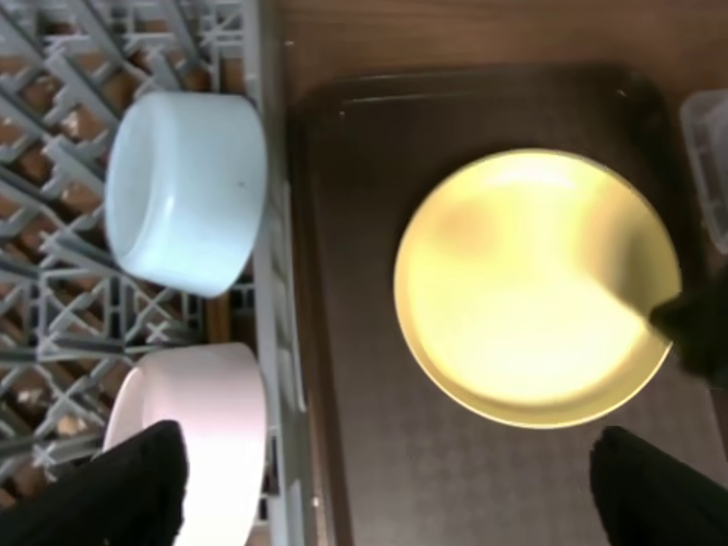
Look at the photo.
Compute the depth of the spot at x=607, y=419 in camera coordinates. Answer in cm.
34.0cm
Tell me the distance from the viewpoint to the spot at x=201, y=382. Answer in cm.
23.6cm
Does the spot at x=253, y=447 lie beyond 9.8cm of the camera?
yes
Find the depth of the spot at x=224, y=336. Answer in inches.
13.0in
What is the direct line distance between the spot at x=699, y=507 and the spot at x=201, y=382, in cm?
21.3cm
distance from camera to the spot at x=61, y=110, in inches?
14.2in
